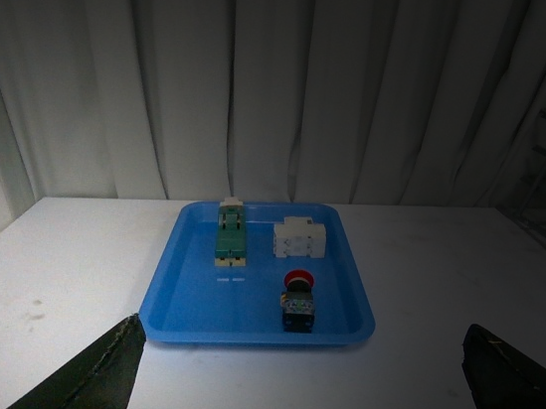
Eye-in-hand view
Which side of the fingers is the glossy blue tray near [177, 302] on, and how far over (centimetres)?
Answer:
11.6 centimeters to the left
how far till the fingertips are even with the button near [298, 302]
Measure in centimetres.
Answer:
Around 28.5 centimeters
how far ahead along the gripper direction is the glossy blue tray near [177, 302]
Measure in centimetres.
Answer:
Around 32.3 centimeters
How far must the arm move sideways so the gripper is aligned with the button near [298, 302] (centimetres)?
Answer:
3.5 centimeters to the right
